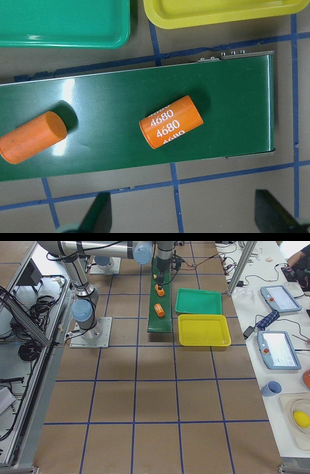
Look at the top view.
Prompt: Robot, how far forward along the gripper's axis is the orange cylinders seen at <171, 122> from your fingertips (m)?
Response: 0.172 m ahead.

